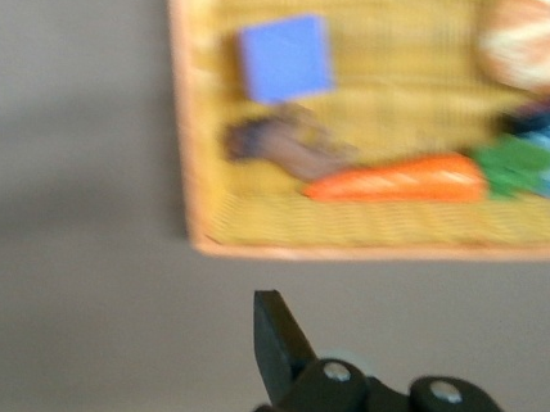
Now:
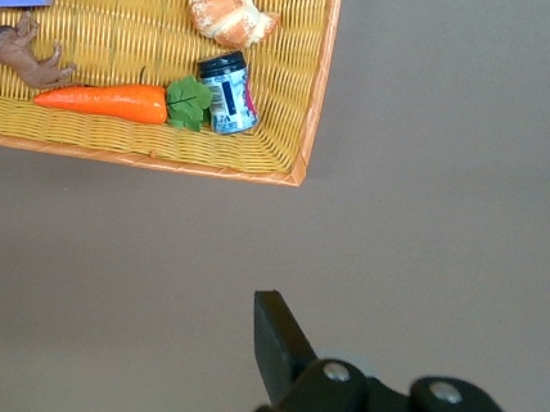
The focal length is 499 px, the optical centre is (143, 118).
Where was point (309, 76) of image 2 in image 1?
out of view
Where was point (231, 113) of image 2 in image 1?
out of view
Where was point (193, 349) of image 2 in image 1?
out of view
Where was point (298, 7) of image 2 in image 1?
out of view
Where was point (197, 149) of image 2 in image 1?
[530, 223]
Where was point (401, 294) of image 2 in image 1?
out of view
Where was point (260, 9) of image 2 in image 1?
out of view
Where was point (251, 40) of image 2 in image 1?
out of view
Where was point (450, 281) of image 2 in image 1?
out of view
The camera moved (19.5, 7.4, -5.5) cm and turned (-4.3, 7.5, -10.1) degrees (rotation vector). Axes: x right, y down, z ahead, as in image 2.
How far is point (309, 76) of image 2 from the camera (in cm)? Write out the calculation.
In image 1: out of view, so can't triangulate
Estimated depth: about 48.6 cm
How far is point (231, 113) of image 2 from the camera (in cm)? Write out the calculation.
In image 1: out of view, so can't triangulate
Estimated depth: about 49.5 cm
